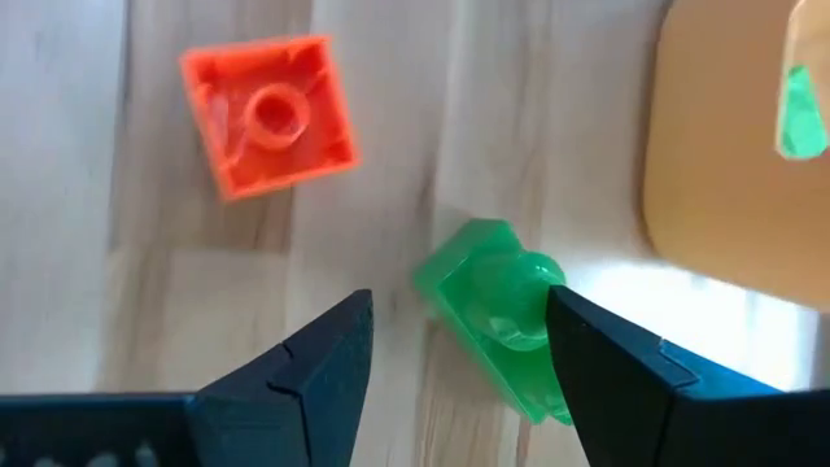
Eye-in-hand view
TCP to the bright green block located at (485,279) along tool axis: 8 millimeters.
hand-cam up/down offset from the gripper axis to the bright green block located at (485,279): 4 millimeters up.
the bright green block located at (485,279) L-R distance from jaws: 7 millimeters to the right.
